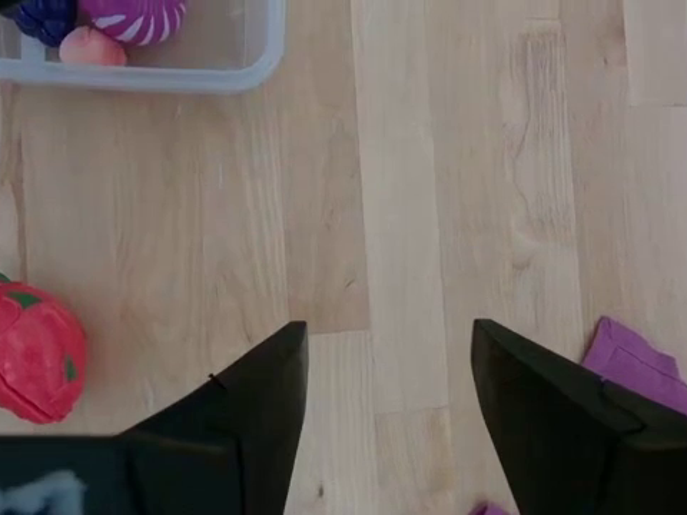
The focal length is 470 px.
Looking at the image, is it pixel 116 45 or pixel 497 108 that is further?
pixel 497 108

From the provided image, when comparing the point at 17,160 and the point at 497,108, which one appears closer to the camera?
the point at 17,160

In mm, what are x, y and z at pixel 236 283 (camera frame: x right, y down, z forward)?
(-61, 15, 265)

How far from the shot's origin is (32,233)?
24.9 cm

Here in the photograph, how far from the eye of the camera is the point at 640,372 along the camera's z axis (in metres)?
0.30

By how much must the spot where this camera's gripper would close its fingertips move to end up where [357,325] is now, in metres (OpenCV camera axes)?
(-0.002, 0.021, 0.166)

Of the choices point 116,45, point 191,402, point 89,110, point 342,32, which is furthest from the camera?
point 342,32

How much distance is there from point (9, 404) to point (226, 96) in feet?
0.63

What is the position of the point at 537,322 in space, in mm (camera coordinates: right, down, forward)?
(123, 41, 293)

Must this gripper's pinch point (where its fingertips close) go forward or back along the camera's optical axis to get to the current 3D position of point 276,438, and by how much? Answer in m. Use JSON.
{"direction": "back", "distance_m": 0.033}

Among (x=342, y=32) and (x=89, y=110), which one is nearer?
(x=89, y=110)

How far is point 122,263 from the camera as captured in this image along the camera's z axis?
25.6 cm

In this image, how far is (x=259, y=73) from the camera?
0.726 feet

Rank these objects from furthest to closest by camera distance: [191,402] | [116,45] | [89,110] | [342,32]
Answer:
[342,32], [89,110], [116,45], [191,402]

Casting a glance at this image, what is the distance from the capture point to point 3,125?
0.816 ft

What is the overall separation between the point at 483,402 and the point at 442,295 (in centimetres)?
19.0

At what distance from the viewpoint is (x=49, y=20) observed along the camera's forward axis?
0.23m

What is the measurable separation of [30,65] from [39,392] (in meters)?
0.15

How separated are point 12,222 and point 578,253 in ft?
1.10

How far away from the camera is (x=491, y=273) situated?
29.0cm

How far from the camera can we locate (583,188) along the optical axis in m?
0.30

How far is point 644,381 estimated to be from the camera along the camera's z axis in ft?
0.98

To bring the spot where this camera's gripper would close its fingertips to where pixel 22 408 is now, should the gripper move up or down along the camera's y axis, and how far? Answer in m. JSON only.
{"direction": "down", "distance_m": 0.050}

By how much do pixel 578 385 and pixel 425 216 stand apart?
218 mm

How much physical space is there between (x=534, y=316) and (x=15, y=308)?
285 millimetres

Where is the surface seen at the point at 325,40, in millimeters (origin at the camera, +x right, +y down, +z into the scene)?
(-11, -130, 278)

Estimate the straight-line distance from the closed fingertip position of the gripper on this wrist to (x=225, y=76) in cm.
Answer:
16.4
